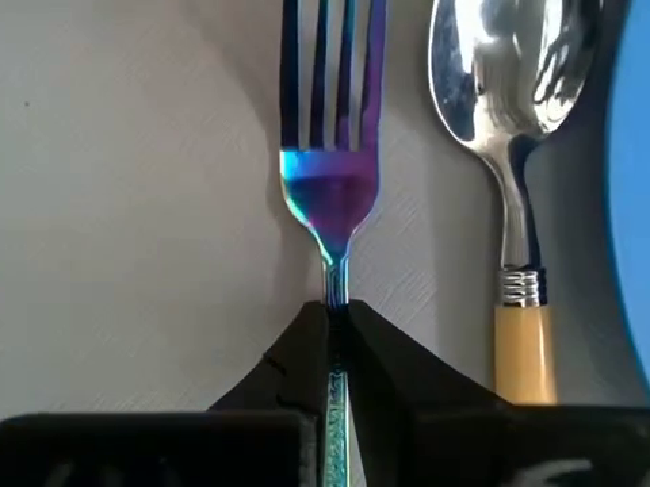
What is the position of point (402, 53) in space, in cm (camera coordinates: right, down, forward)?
(1.9, -4.7, 10.9)

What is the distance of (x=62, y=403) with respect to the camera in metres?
0.10

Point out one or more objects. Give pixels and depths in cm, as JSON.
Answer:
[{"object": "fork", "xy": [327, 149], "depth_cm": 10.2}, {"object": "spoon", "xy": [515, 161], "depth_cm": 10.7}]

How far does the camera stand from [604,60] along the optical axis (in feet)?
0.37

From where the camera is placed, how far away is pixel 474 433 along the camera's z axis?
0.04m

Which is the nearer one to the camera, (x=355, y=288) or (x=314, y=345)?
(x=314, y=345)

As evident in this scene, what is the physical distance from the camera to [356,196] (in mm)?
103

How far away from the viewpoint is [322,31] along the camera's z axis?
10.0cm

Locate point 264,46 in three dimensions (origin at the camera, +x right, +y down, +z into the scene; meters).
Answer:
(-0.015, -0.048, 0.107)

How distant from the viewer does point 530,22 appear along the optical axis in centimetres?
10.1

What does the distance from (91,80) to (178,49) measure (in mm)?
22

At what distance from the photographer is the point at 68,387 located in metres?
0.10

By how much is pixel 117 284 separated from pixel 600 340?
124mm

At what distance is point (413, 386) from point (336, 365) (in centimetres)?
3.4

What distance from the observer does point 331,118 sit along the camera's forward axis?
10.1 centimetres

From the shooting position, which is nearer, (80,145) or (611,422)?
(611,422)

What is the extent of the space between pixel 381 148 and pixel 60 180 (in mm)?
79

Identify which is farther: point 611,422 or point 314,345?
point 314,345
